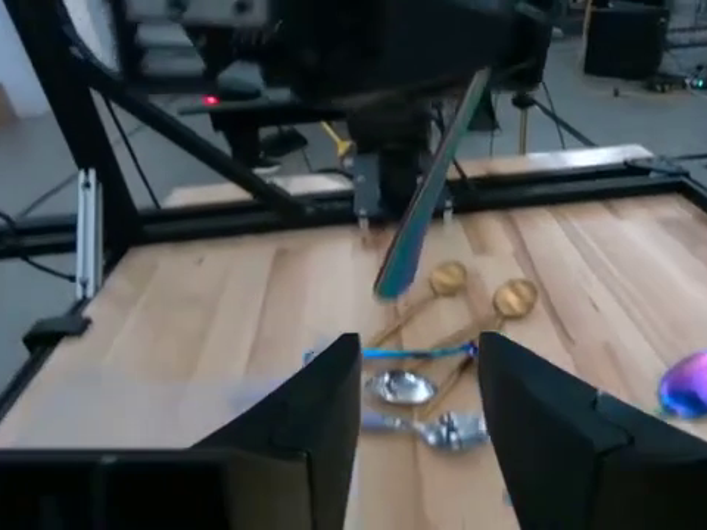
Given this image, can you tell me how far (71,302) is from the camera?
554 mm

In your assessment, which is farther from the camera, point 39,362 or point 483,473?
point 39,362

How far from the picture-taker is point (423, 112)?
53.4cm

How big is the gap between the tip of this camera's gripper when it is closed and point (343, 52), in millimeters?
104

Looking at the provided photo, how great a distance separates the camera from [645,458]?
0.05m

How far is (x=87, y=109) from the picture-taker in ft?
1.77

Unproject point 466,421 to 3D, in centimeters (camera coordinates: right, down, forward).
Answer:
(7.8, 10.9, 32.6)

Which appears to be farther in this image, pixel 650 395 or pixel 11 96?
pixel 11 96

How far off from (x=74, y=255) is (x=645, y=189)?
0.74 metres

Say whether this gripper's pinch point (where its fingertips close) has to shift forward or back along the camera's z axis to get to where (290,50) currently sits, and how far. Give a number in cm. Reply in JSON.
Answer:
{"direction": "forward", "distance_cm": 5.5}

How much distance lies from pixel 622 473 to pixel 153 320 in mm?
496

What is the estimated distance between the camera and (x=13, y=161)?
3.72 metres

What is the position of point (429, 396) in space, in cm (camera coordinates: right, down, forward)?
(5.9, 10.1, 36.3)

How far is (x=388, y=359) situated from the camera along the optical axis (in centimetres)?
40.6

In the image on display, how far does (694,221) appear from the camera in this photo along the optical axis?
53.9 centimetres

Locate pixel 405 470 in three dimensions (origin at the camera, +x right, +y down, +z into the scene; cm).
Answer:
(3.5, 13.7, 31.5)

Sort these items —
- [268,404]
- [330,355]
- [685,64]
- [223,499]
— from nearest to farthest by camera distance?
[223,499] < [268,404] < [330,355] < [685,64]

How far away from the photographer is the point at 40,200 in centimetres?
299.3

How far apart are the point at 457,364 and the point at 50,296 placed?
0.48 metres

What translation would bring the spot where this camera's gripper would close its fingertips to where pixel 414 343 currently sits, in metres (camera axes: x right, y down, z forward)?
(0.038, 0.050, 0.310)

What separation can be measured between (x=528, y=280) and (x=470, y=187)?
0.754ft

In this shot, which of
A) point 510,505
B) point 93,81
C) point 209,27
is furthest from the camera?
point 93,81

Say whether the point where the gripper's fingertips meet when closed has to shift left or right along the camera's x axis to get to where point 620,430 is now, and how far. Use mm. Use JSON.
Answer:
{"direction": "right", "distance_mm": 19}

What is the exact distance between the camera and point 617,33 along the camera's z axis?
4258mm

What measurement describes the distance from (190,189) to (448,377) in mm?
540

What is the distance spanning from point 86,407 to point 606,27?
17.064 ft
